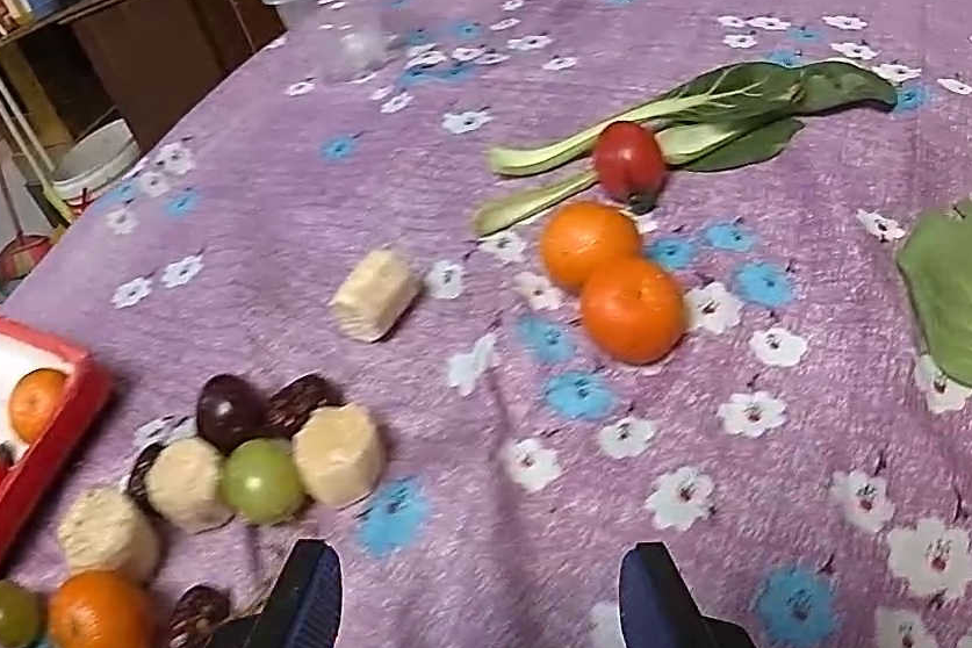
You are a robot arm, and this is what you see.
[request] To move the view from the tangerine at x=633, y=311 over to the green tomato at x=259, y=474, should the camera pan left or right?
[reply] Left.
[request] Tap the green tomato at x=259, y=474 on its left side, camera view. Does the green tomato at x=259, y=474 end up closer or farther, relative to the tangerine at x=633, y=311?
[reply] Closer.
